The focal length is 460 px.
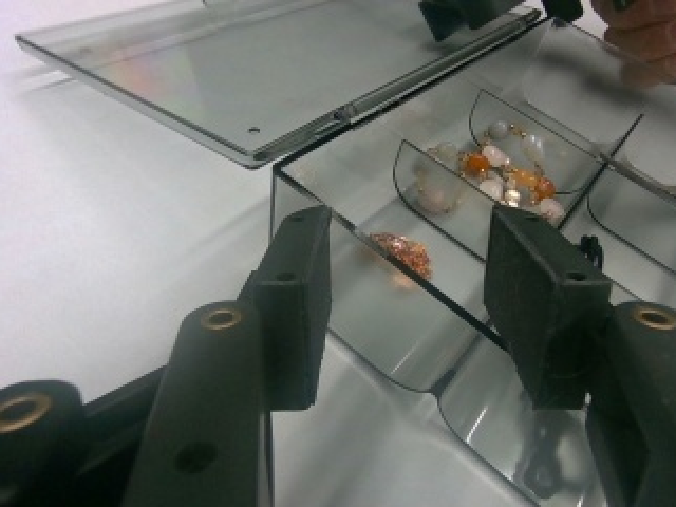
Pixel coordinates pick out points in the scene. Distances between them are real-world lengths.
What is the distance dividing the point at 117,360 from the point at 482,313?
0.349ft

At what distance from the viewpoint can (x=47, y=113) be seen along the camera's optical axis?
176mm

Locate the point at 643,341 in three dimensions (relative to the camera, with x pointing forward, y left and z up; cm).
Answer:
(6.2, -4.4, -1.3)

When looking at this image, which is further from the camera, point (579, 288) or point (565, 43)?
point (565, 43)

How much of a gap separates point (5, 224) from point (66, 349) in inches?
1.90

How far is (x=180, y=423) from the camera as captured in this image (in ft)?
0.173

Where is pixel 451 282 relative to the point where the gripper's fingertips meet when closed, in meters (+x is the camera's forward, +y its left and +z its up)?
(0.042, -0.019, -0.008)

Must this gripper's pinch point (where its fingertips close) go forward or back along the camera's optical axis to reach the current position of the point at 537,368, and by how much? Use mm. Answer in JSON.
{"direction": "back", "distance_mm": 35}

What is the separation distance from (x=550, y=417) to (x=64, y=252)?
0.447 feet

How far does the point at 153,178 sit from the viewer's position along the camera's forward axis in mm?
164

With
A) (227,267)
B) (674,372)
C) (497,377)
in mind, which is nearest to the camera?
(674,372)

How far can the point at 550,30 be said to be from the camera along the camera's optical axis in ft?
0.690

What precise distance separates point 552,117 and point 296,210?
0.183 metres

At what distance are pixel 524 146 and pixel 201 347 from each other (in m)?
0.163

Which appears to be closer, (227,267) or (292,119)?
(227,267)

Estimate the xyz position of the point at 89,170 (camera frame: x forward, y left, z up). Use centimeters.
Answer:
(16.2, 8.3, 2.8)

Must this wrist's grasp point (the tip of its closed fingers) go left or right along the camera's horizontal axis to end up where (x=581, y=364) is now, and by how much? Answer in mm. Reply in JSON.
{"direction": "right", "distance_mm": 21}

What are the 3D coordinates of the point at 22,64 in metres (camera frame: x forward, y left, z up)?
(0.191, 0.124, 0.075)

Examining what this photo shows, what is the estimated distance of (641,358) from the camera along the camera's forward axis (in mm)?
59

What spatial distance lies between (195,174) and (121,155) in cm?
2.6

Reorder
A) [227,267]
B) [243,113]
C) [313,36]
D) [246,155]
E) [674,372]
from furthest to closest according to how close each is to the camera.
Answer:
[313,36], [243,113], [227,267], [246,155], [674,372]

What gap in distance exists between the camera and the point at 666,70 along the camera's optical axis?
193mm

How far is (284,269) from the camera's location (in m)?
0.077

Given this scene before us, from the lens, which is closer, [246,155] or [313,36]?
[246,155]

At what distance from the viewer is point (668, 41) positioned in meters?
0.186

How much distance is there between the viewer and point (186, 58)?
0.699 ft

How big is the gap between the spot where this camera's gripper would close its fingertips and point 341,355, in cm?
4.0
